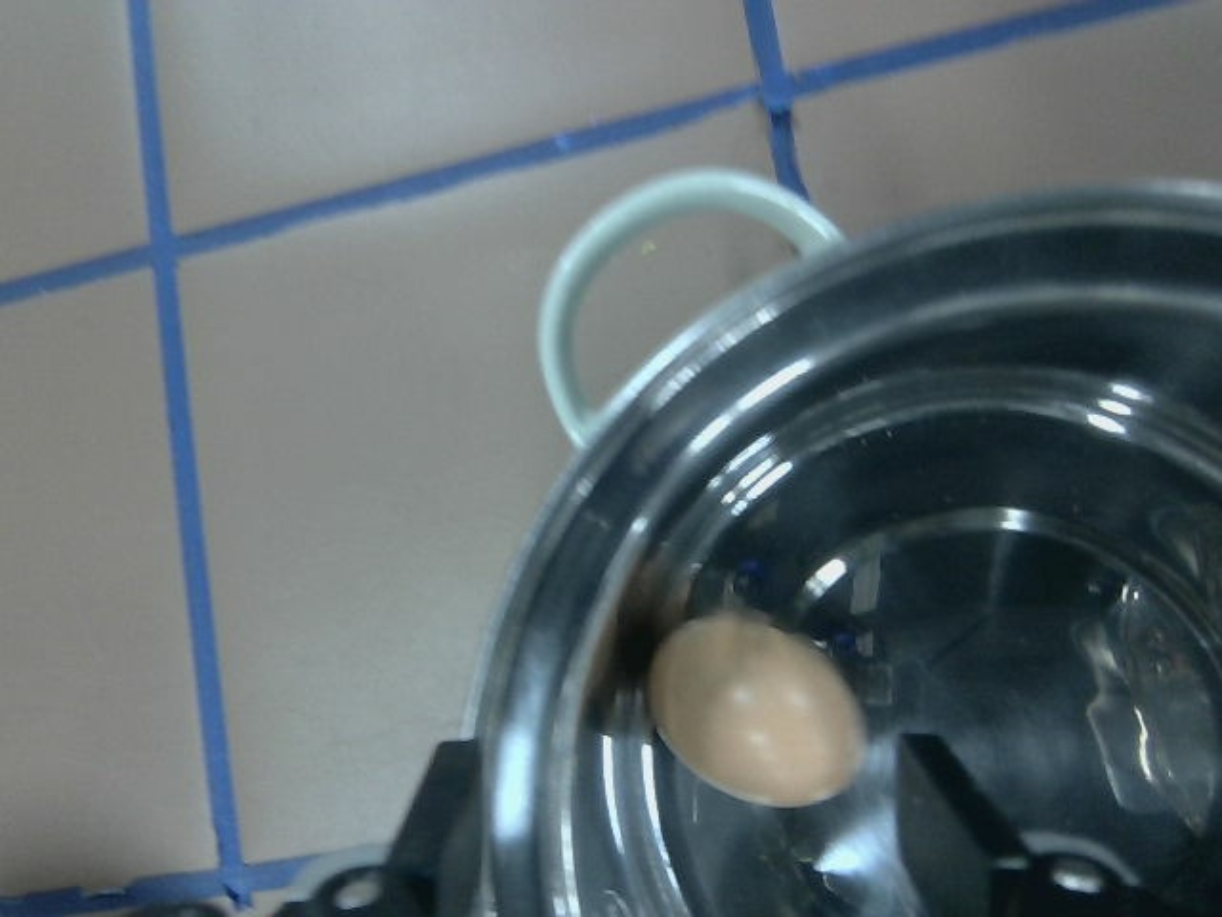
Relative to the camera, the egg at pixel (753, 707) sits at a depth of 225 mm.
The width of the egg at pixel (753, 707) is 44 mm.
